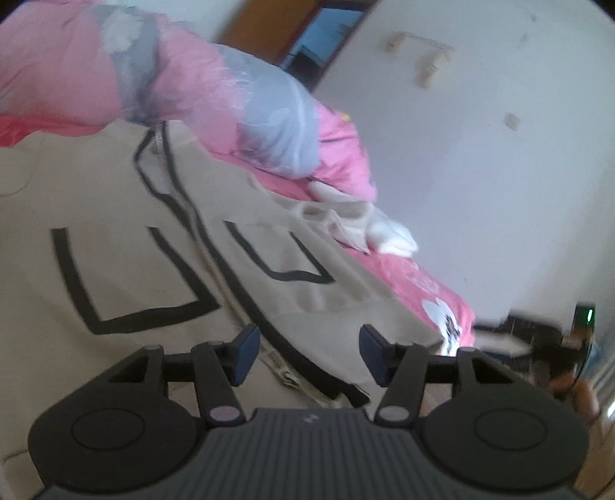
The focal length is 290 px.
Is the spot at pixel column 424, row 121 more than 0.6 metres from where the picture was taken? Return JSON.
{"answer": true}
